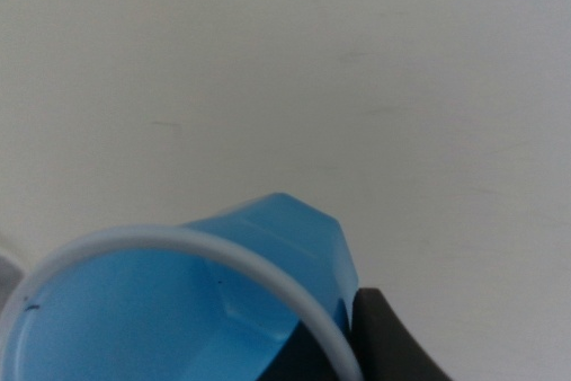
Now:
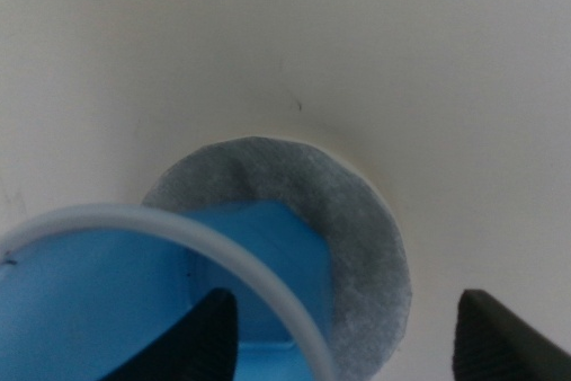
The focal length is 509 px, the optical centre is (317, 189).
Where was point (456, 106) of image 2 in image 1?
[49, 210]
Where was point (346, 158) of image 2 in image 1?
[13, 246]
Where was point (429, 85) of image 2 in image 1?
[36, 204]
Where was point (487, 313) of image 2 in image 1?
on the gripper
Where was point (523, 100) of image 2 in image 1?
[73, 201]
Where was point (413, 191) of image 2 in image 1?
[44, 254]
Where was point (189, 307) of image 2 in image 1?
on the gripper
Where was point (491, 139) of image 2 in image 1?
[67, 221]
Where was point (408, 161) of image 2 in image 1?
[38, 240]
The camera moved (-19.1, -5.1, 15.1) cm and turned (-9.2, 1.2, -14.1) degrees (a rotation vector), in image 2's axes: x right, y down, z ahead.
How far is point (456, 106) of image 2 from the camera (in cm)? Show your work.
In image 1: (49, 210)
Lens distortion: small
With the camera's turn undone = (49, 210) rotated by (9.2, -1.2, 14.1) degrees = (44, 59)
Parallax in x = 44 - 456 = -412 px
Pixels from centre = 44 - 317 = -273 px
Depth = (focal length * move right - pixels from centre * move ahead) / parallax = (509 * (-19.1) - (-273) * 15.1) / (-412) = (-9721.9 - (-4122.3)) / (-412) = -5599.6 / (-412) = 13.6 cm
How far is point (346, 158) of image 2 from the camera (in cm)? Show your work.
In image 1: (13, 246)
Lens distortion: small
With the camera's turn undone = (13, 246) rotated by (9.2, -1.2, 14.1) degrees = (2, 86)
Parallax in x = 2 - 346 = -344 px
Pixels from centre = 2 - 317 = -315 px
Depth = (focal length * move right - pixels from centre * move ahead) / parallax = (509 * (-19.1) - (-315) * 15.1) / (-344) = (-9721.9 - (-4756.5)) / (-344) = -4965.4 / (-344) = 14.4 cm
